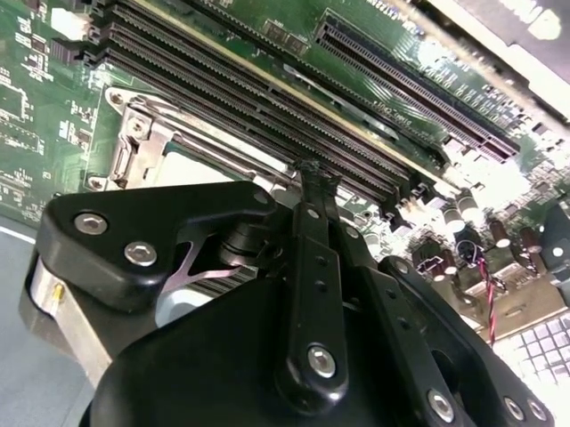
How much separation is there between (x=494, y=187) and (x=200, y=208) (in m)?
0.133

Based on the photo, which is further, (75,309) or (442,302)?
(442,302)

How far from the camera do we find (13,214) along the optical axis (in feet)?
0.685

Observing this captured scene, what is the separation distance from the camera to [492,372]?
0.271 ft

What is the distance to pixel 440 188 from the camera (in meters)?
0.146

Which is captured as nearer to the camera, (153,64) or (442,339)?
(442,339)

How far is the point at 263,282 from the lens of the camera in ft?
0.279

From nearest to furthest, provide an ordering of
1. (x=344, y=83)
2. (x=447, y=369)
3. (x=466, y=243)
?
(x=447, y=369)
(x=344, y=83)
(x=466, y=243)

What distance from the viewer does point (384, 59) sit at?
0.382 ft

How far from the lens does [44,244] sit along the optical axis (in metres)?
0.070

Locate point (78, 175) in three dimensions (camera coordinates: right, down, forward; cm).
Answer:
(-10.5, -1.9, 18.0)

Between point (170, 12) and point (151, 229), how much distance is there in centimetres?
7.7

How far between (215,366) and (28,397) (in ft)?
0.545

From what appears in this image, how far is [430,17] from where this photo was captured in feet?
0.178

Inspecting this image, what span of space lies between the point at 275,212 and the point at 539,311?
13.8 cm

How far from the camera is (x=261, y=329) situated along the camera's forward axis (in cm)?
7.2

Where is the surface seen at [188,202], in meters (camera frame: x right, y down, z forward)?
(-0.026, -0.003, 0.095)

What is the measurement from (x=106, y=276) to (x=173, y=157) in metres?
0.098

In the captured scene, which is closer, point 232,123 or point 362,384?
point 362,384

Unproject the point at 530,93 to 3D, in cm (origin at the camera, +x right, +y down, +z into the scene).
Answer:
(4.3, -2.1, 6.1)

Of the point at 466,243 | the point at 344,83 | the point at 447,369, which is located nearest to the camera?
the point at 447,369

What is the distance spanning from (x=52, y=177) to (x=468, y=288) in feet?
0.744

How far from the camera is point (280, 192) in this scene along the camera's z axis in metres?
0.136
